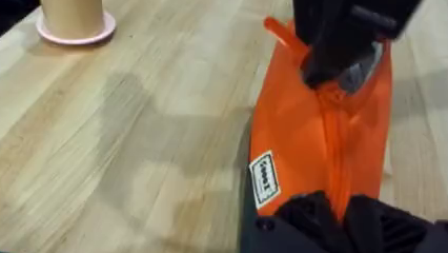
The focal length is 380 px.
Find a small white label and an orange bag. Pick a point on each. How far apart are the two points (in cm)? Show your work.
Small white label: pixel (266, 179), depth ≈ 24.5 cm
Orange bag: pixel (313, 137), depth ≈ 22.5 cm
Offset across the image ≈ 3.6 cm
Depth offset = 24.5 - 22.5 = 2.0 cm
Total distance = √(offset across the image² + depth offset²) = √(3.6² + 2.0²) = 4.1 cm
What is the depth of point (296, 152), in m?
0.233
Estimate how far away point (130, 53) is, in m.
0.406
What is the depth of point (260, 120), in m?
0.273
